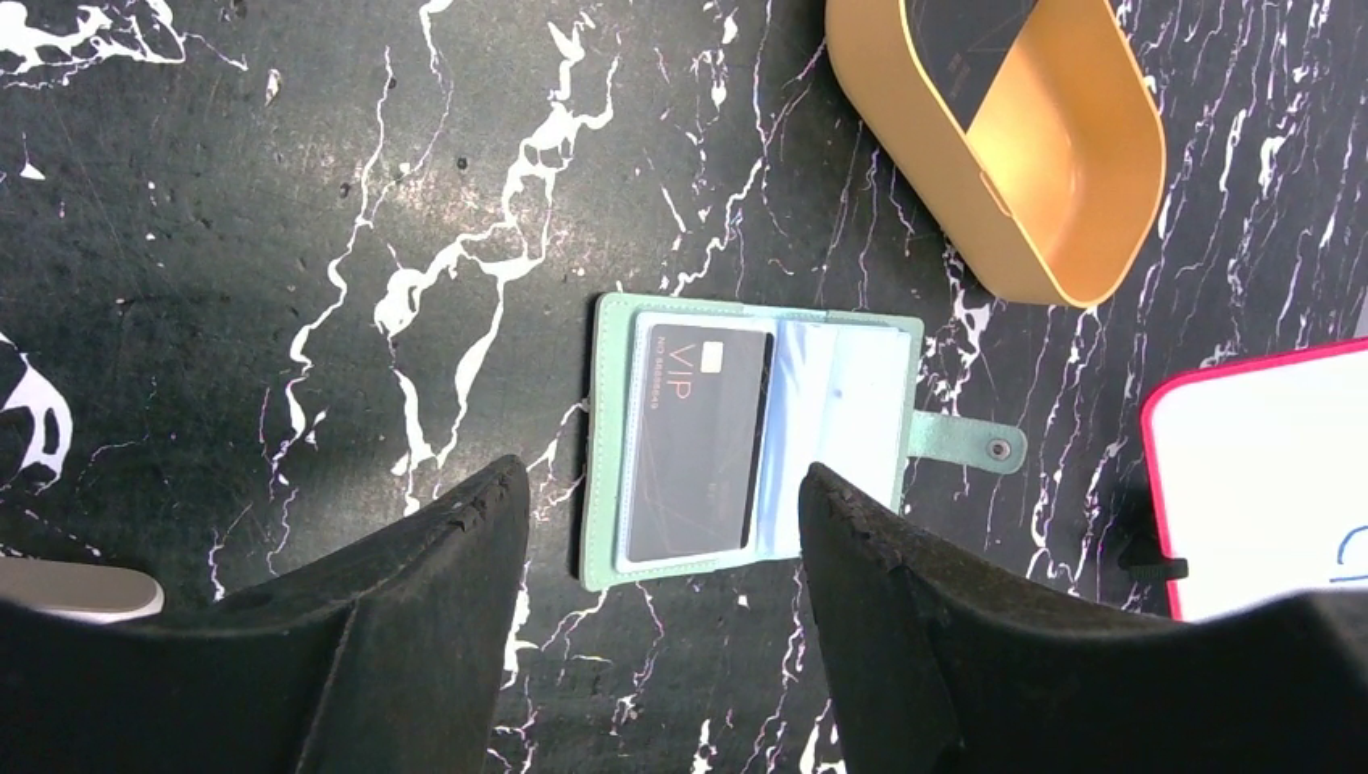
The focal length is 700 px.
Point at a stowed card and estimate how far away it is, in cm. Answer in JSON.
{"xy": [700, 374], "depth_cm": 25.0}
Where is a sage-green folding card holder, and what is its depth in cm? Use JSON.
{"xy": [981, 444], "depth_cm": 31.0}
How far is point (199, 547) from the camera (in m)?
0.188
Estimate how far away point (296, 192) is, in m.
0.186
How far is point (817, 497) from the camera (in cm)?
13.0
